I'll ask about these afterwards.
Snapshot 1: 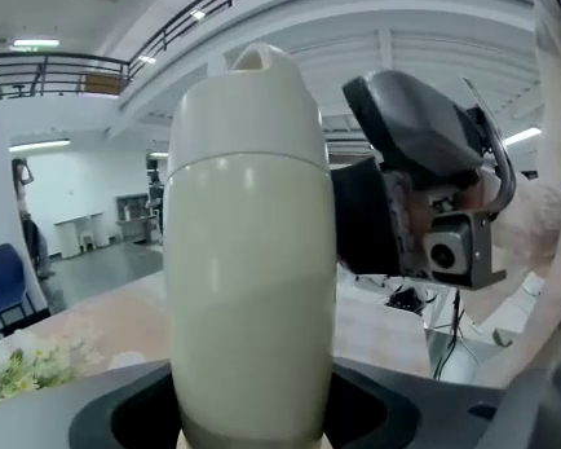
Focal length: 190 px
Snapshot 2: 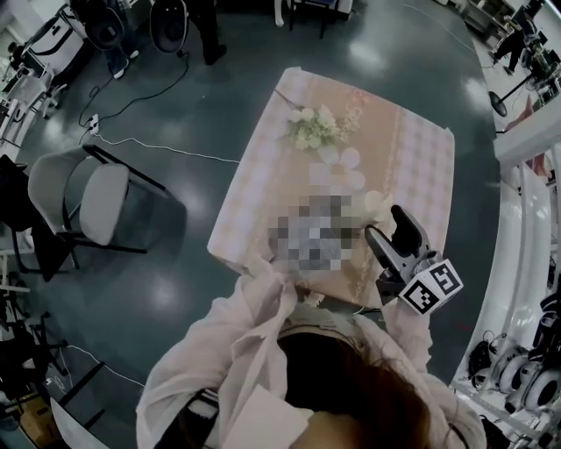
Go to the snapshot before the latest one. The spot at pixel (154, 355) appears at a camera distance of 21.8 centimetres.
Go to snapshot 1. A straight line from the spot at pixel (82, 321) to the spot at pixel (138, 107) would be 344.1 centimetres long.
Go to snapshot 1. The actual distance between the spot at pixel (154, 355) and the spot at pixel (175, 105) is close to 377.1 centimetres.
